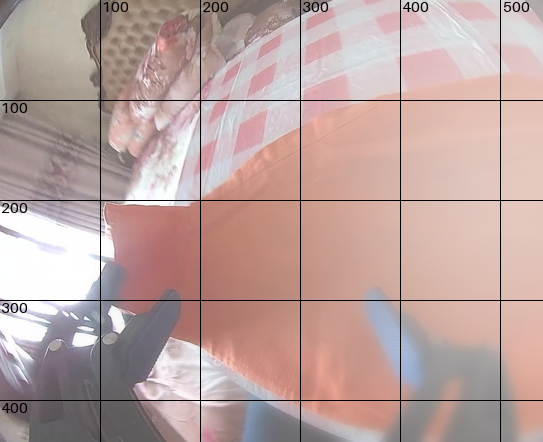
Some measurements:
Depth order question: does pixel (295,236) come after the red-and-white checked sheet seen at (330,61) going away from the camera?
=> no
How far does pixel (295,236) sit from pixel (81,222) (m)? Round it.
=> The distance separating pixel (81,222) and pixel (295,236) is roughly 2.54 meters.
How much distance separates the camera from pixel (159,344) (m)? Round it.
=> From where the picture was taken, pixel (159,344) is about 0.07 meters away.
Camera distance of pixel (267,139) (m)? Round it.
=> From the viewpoint of this photo, pixel (267,139) is 0.21 meters away.
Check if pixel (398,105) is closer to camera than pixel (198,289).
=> yes
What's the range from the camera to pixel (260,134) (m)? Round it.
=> The camera sees pixel (260,134) at a depth of 0.22 meters.
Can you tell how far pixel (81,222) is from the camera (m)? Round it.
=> From the lens, pixel (81,222) is about 1.73 meters away.
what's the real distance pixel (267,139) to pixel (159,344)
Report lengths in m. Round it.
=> Taking depth into account, pixel (267,139) and pixel (159,344) are 0.20 meters apart.
